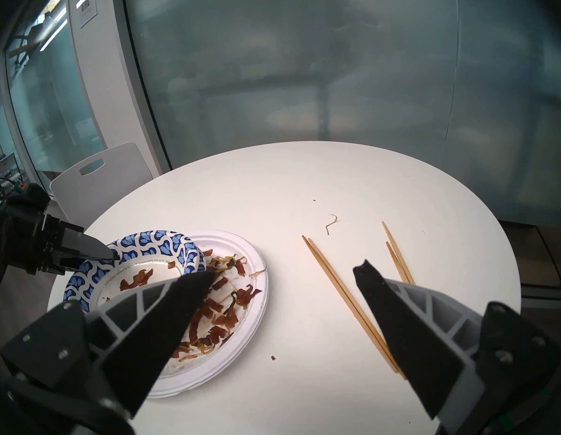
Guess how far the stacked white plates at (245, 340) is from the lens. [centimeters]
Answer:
23.6 cm
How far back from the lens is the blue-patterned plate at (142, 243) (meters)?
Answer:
0.343 m
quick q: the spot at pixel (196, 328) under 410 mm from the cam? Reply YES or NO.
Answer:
YES
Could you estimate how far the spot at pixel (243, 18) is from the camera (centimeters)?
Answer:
72.9 cm
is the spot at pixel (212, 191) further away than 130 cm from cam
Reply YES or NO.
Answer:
NO
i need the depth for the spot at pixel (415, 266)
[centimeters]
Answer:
31.5 cm
